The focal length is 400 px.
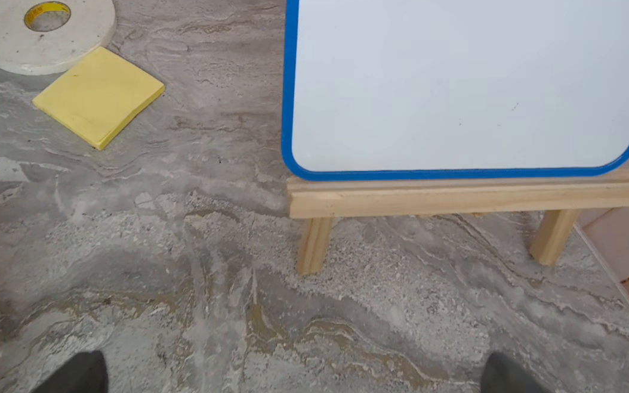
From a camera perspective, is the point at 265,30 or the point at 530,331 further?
the point at 265,30

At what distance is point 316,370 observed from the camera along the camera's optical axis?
0.27 metres

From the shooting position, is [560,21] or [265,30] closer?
[560,21]

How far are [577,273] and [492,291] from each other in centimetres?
7.4

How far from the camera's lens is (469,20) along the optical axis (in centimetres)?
18.8

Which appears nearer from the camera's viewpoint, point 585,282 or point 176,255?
point 176,255

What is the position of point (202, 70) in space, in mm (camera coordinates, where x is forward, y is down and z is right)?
(370, -114, -110)

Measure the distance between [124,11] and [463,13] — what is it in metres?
0.36

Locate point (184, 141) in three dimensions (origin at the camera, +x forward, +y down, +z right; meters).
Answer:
(0.331, -0.045, -0.111)

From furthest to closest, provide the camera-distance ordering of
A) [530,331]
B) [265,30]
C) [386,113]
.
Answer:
[265,30] → [530,331] → [386,113]

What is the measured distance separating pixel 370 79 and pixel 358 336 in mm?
164

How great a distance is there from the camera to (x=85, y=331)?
0.26m

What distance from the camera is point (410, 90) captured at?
0.678 ft

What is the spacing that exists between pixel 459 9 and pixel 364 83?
0.05 metres

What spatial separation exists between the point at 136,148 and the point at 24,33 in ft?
0.55

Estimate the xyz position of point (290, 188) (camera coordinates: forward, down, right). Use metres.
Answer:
(0.228, -0.006, -0.015)

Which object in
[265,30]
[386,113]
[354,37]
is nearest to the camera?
[354,37]

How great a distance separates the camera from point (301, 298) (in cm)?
28.8

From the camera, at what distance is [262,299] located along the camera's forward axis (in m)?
0.28

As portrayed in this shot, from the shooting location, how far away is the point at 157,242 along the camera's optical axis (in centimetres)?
29.1

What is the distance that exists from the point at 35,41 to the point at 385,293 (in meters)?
0.37

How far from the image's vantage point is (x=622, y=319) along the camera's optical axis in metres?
0.32

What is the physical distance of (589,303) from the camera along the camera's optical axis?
1.041 feet
